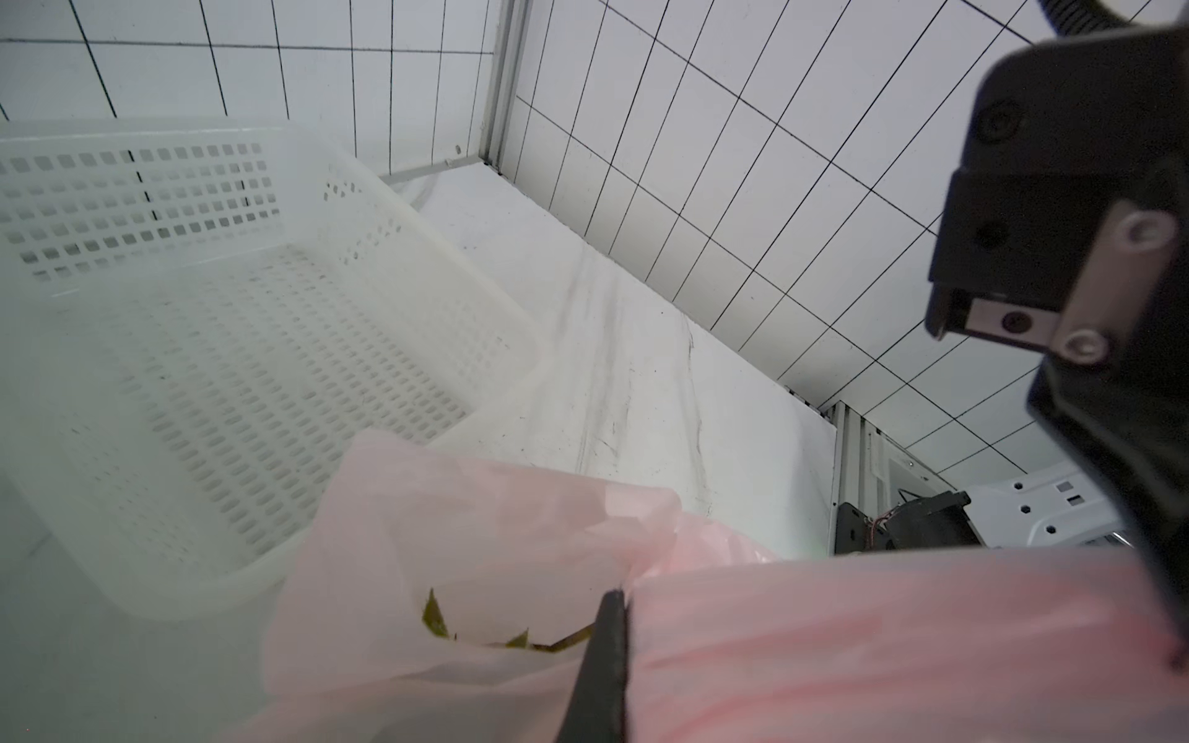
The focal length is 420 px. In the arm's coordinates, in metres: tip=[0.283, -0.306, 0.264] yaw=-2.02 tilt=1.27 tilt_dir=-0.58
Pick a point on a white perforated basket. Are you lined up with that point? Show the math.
White perforated basket: at (241, 311)
Spot straight below the gripper: (464, 734)
Error right in the image ≈ -0.247 m
Error up in the image ≈ 0.253 m
Image right, in the arm's axes = (cos(yaw), sin(yaw)) = (cos(-2.02), sin(-2.02)) = (-0.434, -0.901)
Image up, in the arm's axes = (-sin(yaw), cos(yaw)) = (0.901, -0.434)
Move = error right * image right + error up * image up = -0.247 * (-0.434, -0.901) + 0.253 * (0.901, -0.434) = (0.335, 0.113) m
New position = tip + move = (0.283, -0.306) + (0.335, 0.113) = (0.618, -0.193) m
Length of the move = sqrt(0.335^2 + 0.113^2) = 0.354 m
Lined up (within 0.02 m)? 0.354 >= 0.02, so no
